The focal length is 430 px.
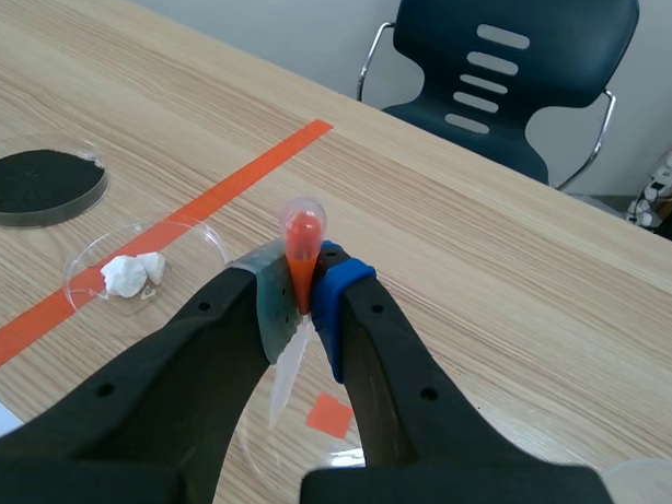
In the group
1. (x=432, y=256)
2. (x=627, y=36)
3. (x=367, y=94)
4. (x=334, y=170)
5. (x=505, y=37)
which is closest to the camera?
(x=432, y=256)

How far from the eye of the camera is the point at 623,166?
1.380 m

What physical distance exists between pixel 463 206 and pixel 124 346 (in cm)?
26.8

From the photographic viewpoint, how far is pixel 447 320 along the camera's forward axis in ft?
0.896

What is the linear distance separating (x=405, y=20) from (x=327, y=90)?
0.526 m

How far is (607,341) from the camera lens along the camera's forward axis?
28.1 cm

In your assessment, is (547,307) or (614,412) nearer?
(614,412)

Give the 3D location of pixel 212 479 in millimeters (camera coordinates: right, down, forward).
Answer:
(-24, 45, 85)

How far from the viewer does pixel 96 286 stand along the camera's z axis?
250mm

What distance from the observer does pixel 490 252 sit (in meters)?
0.323

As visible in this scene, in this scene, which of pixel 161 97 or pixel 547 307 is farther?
pixel 161 97

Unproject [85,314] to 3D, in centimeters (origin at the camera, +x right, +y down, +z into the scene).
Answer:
(-13.9, 3.5, 23.8)

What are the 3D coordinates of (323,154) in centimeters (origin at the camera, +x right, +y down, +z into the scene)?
(-1.1, -8.5, 37.4)

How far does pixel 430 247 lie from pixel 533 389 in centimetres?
11.8

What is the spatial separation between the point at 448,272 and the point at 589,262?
125 mm

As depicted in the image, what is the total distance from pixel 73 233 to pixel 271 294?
9.11 inches

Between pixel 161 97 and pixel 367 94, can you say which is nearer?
pixel 161 97

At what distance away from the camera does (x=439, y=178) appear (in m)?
0.376

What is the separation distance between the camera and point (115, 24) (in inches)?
18.95

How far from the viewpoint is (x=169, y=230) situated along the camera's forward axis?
0.948ft

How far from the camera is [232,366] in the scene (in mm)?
90

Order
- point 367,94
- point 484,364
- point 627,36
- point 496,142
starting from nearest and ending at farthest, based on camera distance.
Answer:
point 484,364
point 627,36
point 496,142
point 367,94

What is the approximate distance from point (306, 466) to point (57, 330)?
5.91 inches
